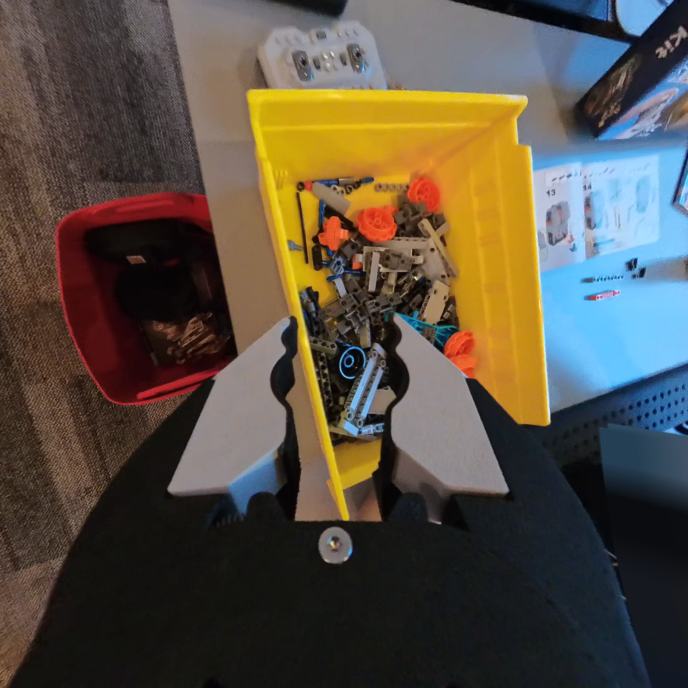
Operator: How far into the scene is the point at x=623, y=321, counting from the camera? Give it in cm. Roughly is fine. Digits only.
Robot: 46
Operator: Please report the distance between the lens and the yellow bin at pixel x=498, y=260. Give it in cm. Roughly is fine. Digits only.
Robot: 27
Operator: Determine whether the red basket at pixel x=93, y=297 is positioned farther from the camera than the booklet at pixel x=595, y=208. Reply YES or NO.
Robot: YES
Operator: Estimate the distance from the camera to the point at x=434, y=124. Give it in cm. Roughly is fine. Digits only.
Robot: 22
